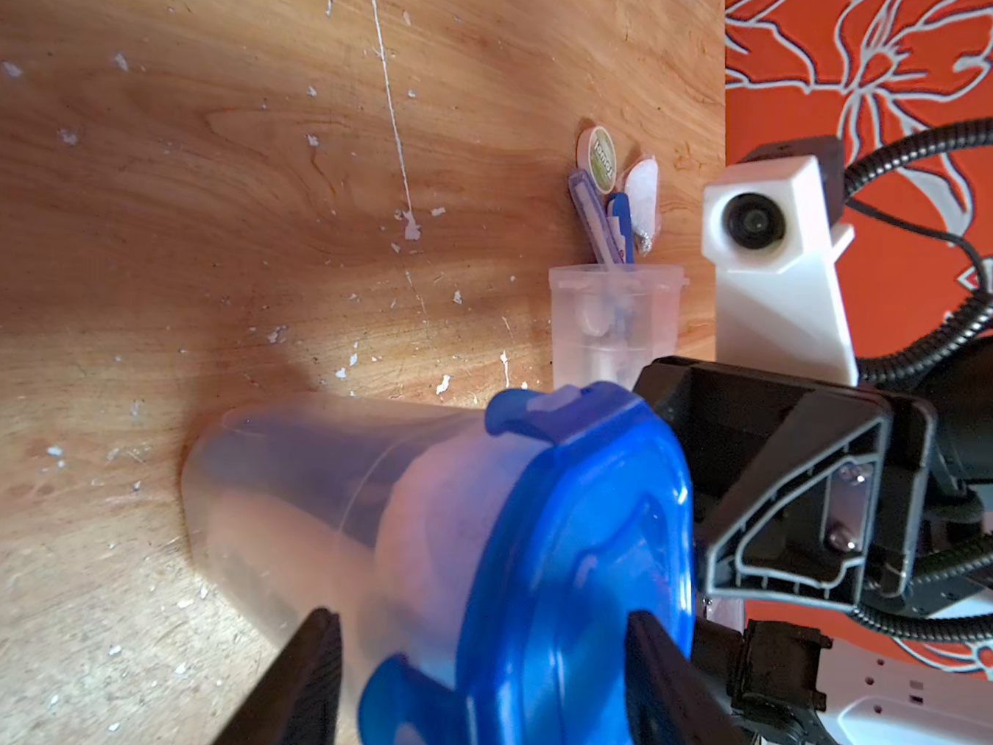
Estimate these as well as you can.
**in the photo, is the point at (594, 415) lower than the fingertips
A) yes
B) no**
B) no

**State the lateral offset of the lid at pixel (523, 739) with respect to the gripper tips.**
Right: 0.5 cm

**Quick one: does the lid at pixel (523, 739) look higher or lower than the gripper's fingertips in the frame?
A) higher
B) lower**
B) lower

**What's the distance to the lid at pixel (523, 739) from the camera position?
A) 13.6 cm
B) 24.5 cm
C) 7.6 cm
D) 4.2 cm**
C) 7.6 cm

